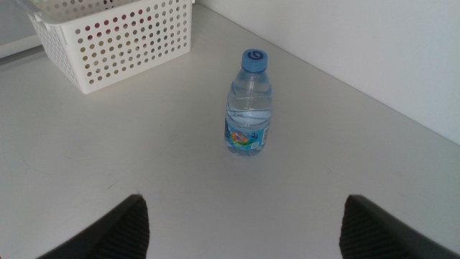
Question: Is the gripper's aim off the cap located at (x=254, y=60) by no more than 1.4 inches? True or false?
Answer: True

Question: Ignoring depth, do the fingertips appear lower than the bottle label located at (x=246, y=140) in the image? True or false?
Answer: True

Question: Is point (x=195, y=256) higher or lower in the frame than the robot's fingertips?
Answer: Lower

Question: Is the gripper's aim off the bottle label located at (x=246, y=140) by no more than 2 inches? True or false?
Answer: False

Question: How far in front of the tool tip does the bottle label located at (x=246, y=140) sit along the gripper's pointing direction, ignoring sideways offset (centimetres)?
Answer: 33.0

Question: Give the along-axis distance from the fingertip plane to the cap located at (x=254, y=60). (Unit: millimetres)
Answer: 298

